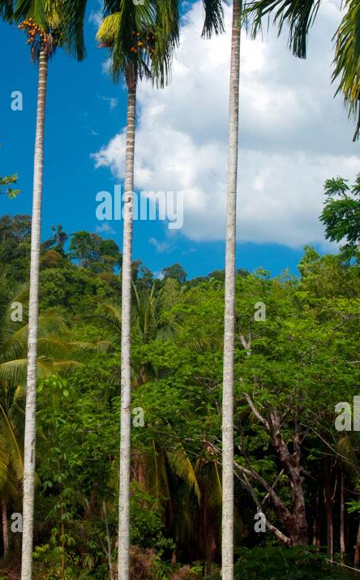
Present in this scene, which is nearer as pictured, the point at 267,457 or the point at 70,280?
the point at 267,457

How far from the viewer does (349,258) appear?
24520mm

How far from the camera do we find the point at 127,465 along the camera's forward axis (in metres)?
15.6

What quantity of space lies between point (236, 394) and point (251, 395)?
15.2 inches

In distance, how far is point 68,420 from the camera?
21.2m

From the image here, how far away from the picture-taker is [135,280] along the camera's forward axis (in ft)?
168

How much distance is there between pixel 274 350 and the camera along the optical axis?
20289 mm

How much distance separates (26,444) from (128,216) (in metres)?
4.60

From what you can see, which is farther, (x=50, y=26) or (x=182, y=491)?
(x=182, y=491)

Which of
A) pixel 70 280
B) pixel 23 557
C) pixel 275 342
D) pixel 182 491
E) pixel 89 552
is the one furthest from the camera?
pixel 70 280

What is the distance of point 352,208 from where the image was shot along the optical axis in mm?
24628

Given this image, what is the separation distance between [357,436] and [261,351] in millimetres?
3605

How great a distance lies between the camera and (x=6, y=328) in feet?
92.1

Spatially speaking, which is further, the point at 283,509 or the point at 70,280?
the point at 70,280

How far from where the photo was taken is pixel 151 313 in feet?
104

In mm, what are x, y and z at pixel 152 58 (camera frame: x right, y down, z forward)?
(-527, -4382, 16716)

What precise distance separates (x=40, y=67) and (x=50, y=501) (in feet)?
43.2

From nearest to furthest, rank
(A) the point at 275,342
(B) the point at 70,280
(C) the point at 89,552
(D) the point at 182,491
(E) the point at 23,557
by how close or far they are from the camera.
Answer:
(E) the point at 23,557
(A) the point at 275,342
(C) the point at 89,552
(D) the point at 182,491
(B) the point at 70,280

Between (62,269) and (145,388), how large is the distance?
2761cm

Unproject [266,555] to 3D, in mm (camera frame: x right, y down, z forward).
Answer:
(1798, 5545, 19172)

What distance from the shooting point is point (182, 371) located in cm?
2039

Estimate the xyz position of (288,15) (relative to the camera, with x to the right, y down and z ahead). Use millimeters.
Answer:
(1991, -5042, 16344)

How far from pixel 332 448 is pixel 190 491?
8264 mm
